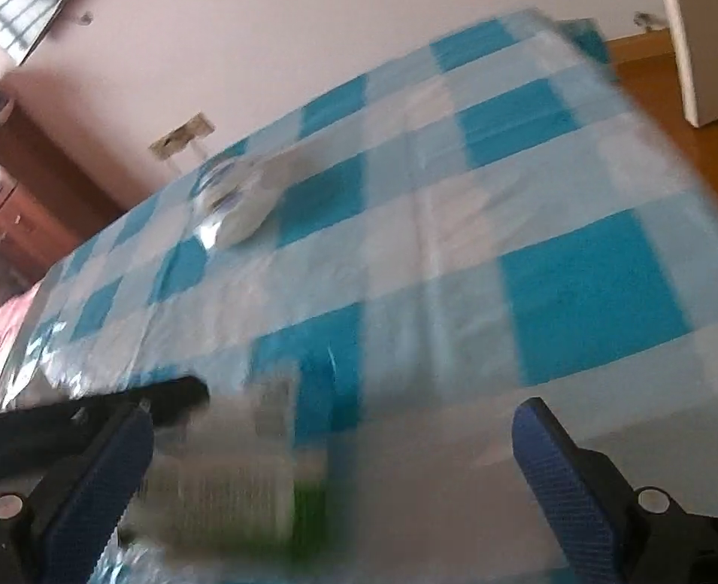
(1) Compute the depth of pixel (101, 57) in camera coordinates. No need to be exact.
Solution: approx. 53 inches
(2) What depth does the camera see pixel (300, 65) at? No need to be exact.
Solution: approx. 52 inches
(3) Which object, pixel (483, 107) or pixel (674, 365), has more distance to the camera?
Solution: pixel (483, 107)
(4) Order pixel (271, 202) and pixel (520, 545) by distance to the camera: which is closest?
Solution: pixel (520, 545)
